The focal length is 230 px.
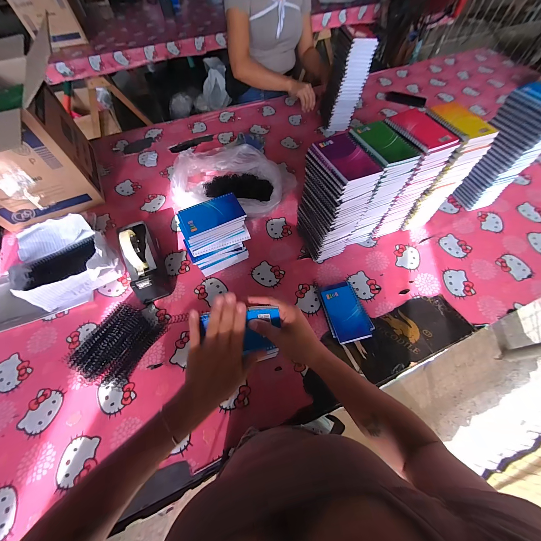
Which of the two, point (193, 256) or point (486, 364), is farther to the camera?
point (486, 364)

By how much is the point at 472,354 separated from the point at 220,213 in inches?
69.12

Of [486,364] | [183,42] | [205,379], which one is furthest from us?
[183,42]

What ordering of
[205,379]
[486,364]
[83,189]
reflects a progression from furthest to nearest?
[486,364], [83,189], [205,379]

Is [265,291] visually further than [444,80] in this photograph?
No

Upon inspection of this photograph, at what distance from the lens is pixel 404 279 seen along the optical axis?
0.65 meters

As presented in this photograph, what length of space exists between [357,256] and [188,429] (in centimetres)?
58.0

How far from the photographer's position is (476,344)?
58.32 inches

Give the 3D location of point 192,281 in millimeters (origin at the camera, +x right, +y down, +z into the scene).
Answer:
(-215, 31, 647)

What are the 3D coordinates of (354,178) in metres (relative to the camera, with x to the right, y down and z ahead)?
(0.160, -0.174, 0.444)

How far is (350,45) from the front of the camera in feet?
2.52

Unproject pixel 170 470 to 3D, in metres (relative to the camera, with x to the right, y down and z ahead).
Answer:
(-0.190, 0.382, 0.447)

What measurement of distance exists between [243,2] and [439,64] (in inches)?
44.39

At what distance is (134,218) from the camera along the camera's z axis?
0.77 meters

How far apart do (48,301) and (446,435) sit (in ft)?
5.96

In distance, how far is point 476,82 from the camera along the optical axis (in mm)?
1190

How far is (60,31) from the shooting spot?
1.51 meters

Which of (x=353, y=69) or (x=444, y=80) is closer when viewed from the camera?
(x=353, y=69)

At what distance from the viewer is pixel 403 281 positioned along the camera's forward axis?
64.4cm

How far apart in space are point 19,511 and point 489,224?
1332mm

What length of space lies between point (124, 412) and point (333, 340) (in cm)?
48.3

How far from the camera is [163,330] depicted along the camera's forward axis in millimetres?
579

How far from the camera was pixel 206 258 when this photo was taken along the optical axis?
1.930 feet
